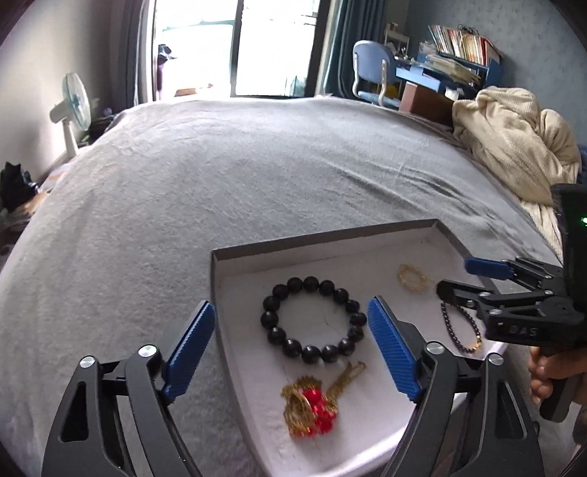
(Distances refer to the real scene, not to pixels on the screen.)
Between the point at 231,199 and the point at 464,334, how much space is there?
0.328 meters

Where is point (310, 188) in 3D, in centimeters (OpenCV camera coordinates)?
(2.5, -7.4, 34.7)

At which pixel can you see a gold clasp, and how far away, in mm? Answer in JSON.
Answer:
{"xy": [476, 346], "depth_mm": 178}

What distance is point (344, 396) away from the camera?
0.145 m

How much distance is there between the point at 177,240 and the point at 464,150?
3.856 ft

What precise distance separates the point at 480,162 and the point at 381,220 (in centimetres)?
90.4

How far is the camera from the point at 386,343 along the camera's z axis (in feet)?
0.288

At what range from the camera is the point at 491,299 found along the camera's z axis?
120mm

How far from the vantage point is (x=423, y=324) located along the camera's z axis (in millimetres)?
200

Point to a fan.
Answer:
(75, 106)

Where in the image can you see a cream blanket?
(513, 140)

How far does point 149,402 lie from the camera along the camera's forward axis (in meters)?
0.045

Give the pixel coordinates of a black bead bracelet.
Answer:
[311,282]

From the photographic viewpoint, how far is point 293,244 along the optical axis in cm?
21.5

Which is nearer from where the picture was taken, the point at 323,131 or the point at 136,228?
the point at 136,228

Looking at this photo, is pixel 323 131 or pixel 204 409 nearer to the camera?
pixel 204 409

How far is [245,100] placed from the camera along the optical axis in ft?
2.290

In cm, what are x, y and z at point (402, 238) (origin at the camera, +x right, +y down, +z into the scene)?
(13.8, 0.0, 27.5)

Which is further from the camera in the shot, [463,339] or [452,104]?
[452,104]

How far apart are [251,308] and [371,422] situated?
0.447 ft

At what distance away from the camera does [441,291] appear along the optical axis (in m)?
0.167

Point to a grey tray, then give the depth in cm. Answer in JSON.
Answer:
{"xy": [323, 242], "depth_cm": 22.8}

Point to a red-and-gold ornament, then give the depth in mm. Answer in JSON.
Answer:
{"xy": [314, 405], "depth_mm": 125}
